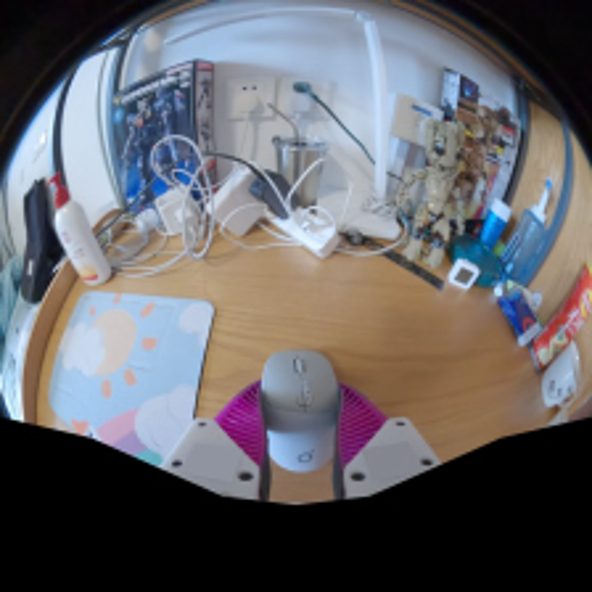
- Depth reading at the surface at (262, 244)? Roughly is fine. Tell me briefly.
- I'd say 0.33 m.
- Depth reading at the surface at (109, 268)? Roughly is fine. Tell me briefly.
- I'd say 0.27 m.
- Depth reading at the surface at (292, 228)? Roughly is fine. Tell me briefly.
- I'd say 0.31 m.
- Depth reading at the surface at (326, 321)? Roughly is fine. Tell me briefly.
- I'd say 0.25 m.
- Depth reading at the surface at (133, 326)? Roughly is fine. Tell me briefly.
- I'd say 0.23 m.
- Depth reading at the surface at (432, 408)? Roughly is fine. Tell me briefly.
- I'd say 0.19 m.
